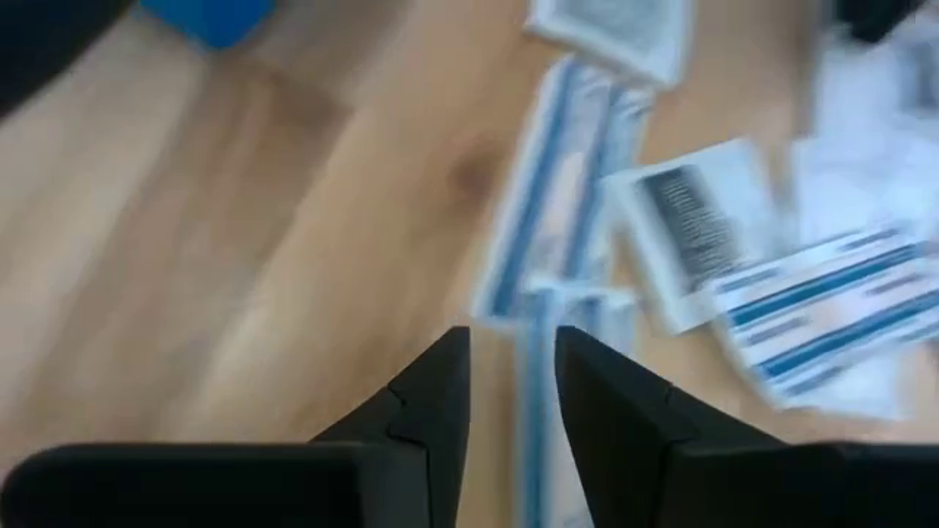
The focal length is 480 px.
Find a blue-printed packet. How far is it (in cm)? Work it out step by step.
Position in the image: (829, 307)
Edges: (808, 248), (847, 369)
Size in pixels = √((847 − 808)² + (369 − 248)²) = 127 px
Actual size ≈ 3.5 cm
Depth = focal length × actual size ÷ size in pixels = 480 × 3.5 ÷ 127 = 13.2 cm
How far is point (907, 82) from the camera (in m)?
0.179
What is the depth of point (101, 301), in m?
0.088
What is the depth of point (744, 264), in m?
0.130
